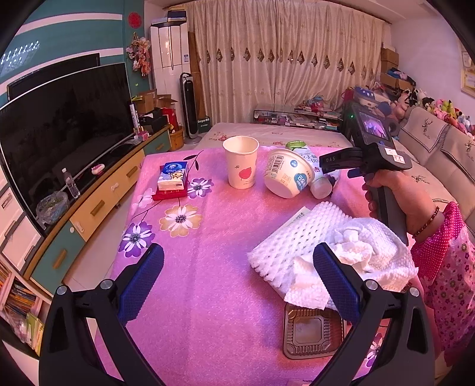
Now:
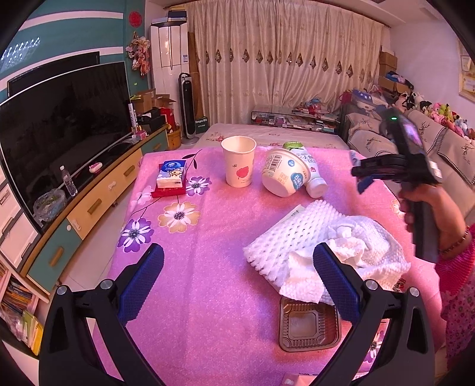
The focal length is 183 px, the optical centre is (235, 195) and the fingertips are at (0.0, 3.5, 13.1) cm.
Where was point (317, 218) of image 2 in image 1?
[323, 221]
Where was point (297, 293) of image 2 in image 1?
[303, 300]
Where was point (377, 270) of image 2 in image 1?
[384, 275]
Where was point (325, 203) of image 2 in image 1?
[332, 205]
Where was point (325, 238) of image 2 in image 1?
[331, 242]
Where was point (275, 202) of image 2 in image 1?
[278, 203]
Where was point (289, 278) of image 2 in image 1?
[294, 285]
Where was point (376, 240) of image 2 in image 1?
[383, 243]
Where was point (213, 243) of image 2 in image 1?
[215, 247]
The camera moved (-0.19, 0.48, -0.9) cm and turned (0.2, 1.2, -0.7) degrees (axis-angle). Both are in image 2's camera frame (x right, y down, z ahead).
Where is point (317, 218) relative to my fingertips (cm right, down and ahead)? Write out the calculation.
Match in image 1: (323, 221)
Lens distortion: small
Without the rotation = (323, 221) rotated by (-0.2, -1.2, 0.7) degrees = (318, 222)
Disparity in y = 222 − 218 = 4 px, too small to triangulate
Depth ≈ 22.6 cm
Right of the camera ≈ 10.9 cm
Down from the camera ≈ 3.0 cm
Offset = (right, down, depth) − fingertips = (10.9, 3.0, 22.6) − (0.0, 3.5, 13.1) = (10.9, -0.5, 9.5) cm
Would the fingertips close on that exact spot? no
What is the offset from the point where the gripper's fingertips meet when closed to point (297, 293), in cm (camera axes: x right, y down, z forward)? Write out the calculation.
Match in image 1: (303, 300)
Lens distortion: too large to triangulate
Depth ≈ 16.0 cm
Right of the camera ≈ 6.3 cm
Down from the camera ≈ 10.0 cm
Offset = (right, down, depth) − fingertips = (6.3, 10.0, 16.0) − (0.0, 3.5, 13.1) = (6.3, 6.5, 2.9) cm
Would the fingertips close on that exact spot? no
